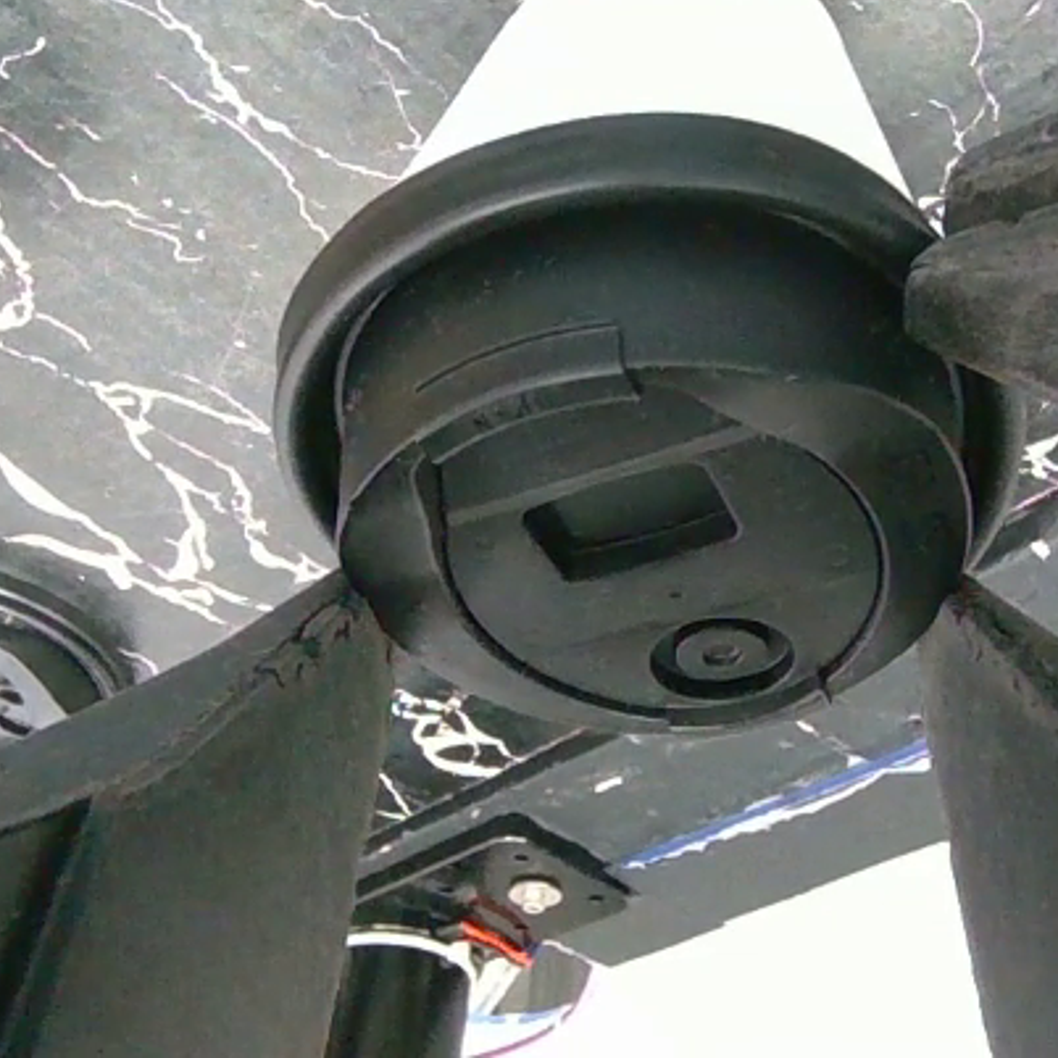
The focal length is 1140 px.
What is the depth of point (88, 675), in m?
0.335
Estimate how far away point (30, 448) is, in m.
0.286
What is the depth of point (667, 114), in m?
0.110
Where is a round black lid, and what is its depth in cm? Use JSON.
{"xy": [643, 464], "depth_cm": 11.6}
